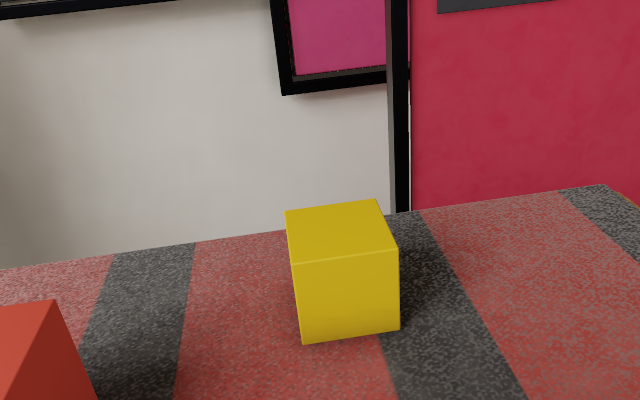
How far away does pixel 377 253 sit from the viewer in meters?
0.48

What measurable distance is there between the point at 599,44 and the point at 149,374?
0.77 meters

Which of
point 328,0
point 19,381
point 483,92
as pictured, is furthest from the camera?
point 328,0

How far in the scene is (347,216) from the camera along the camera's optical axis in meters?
0.54

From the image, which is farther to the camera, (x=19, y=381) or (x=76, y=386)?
(x=76, y=386)

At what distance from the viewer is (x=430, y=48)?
2.508 feet

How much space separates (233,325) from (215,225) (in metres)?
0.77

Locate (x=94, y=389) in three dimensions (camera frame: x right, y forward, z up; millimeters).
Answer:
(-213, 497, -179)

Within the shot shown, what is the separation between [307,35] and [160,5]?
0.979 feet

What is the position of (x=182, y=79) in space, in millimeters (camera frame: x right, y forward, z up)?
(-294, 1124, 257)

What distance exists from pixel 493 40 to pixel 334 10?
15.23 inches

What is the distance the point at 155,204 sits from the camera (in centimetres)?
125.5

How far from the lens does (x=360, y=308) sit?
508 mm

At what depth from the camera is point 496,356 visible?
0.49 m

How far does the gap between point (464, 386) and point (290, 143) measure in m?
0.84

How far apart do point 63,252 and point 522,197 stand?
1.07 meters

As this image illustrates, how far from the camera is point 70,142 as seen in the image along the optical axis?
1159 millimetres

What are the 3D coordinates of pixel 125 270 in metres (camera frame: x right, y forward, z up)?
(-0.246, 0.665, -0.089)

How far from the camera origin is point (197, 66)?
111.5 centimetres

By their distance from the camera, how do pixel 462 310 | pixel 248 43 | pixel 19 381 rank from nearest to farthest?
pixel 19 381 → pixel 462 310 → pixel 248 43

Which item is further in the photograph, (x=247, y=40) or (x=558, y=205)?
(x=247, y=40)

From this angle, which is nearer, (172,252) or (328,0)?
(172,252)

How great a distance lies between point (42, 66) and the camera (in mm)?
1077
